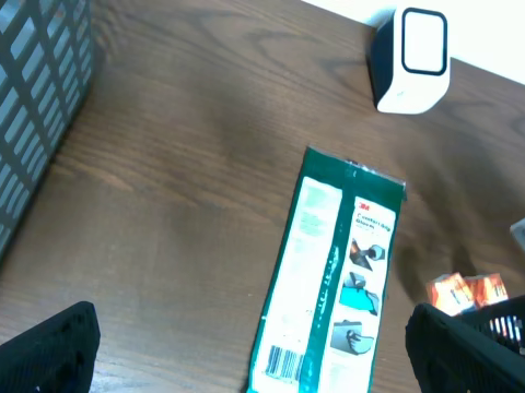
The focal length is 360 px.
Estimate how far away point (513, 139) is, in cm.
55.9
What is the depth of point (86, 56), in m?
0.347
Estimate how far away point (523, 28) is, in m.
0.512
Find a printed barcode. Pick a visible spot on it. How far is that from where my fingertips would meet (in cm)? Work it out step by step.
Where the fingertips would meet: at (248, 323), depth ≈ 9.5 cm
Printed barcode: at (283, 367), depth ≈ 36.3 cm
Ahead = object depth − fingertip depth = 36.3 − 9.5 = 26.8 cm
Right of the fingertips ≈ 3.4 cm
Down from the fingertips ≈ 14.1 cm
Distance = √(ahead² + right² + down²) = √(26.8² + 3.4² + 14.1²) = 30.5 cm
